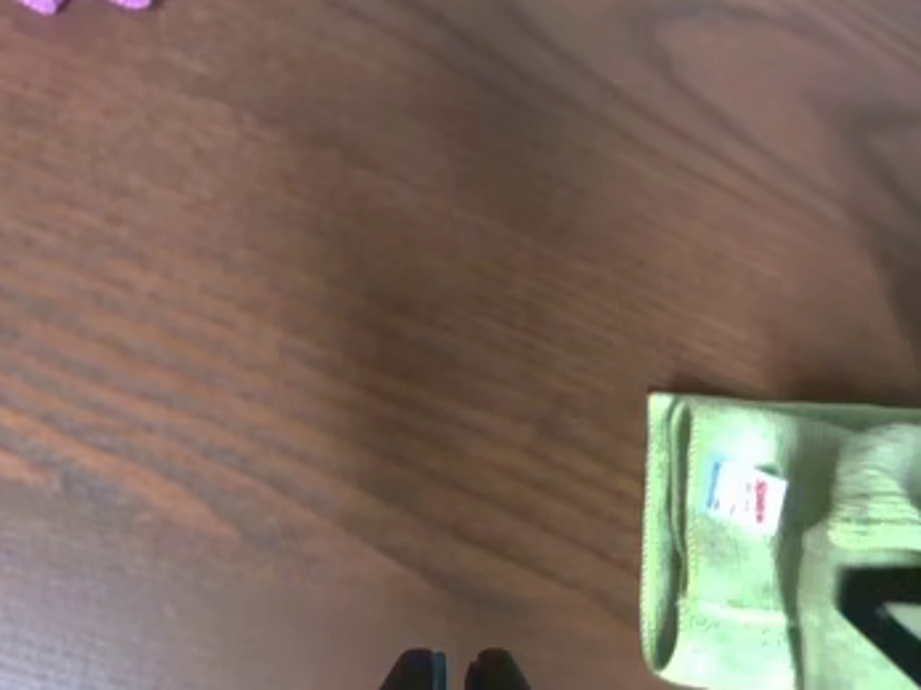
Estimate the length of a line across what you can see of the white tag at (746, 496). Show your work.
Real size ≈ 2.8 cm
Endpoints: (709, 486), (780, 507)
Size in pixels = √((780 - 709)² + (507 - 486)²) = 74 px
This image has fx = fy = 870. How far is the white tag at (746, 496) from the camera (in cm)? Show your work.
Distance from the camera = focal length · real size / size in pixels = 870 · 2.8 / 74 = 32.9 cm
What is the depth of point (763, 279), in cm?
36.2
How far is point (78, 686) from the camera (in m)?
0.267
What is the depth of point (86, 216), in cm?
28.7
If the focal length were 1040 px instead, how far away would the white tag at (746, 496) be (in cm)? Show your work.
Distance from the camera = focal length · real size / size in pixels = 1040 · 2.8 / 74 = 39.4 cm
